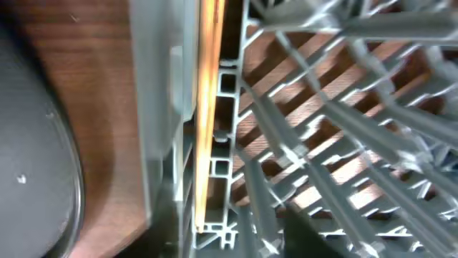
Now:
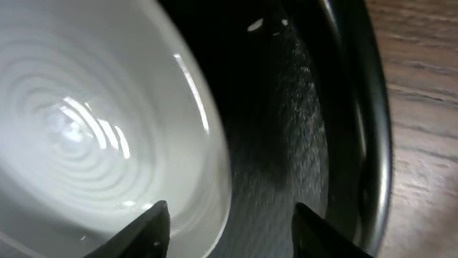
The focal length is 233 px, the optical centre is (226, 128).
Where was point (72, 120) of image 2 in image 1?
out of view
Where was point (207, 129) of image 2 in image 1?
out of view
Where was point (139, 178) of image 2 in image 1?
out of view
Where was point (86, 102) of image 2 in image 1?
out of view
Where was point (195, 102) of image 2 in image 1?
out of view
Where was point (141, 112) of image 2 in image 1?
out of view
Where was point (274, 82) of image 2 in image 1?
out of view
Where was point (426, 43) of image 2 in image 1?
out of view
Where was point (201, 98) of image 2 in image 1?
out of view
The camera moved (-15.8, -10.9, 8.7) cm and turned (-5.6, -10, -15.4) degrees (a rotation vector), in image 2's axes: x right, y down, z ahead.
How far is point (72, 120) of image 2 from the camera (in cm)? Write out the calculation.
Match in image 1: out of view, so can't triangulate
Depth ≈ 11.4 cm
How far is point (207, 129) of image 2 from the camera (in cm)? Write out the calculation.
Match in image 1: out of view, so can't triangulate
Depth ≈ 10.0 cm
